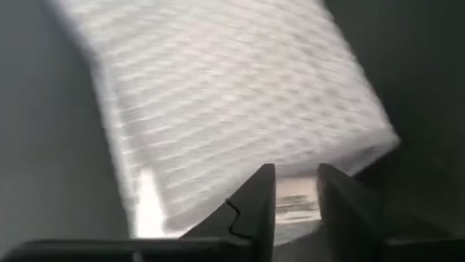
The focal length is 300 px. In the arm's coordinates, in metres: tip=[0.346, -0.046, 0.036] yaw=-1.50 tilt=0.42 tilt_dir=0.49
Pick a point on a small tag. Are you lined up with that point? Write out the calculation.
Small tag: at (295, 206)
Where the gripper would land: (304, 169)
Gap right in the image ≈ -0.005 m
Gap up in the image ≈ -0.019 m
Image right, in the arm's axes = (cos(yaw), sin(yaw)) = (cos(-1.50), sin(-1.50)) = (0.071, -0.997)
Image up, in the arm's axes = (-sin(yaw), cos(yaw)) = (0.997, 0.071)
Move = gap right * image right + gap up * image up = -0.005 * (0.071, -0.997) + (-0.019) * (0.997, 0.071) = (-0.019, 0.004) m
Goal = tip + move = (0.346, -0.046) + (-0.019, 0.004) = (0.327, -0.042) m
Length of the move = sqrt((-0.019)^2 + 0.004^2) = 0.019 m
Lined up (within 0.02 m)? 0.019 < 0.02, so yes
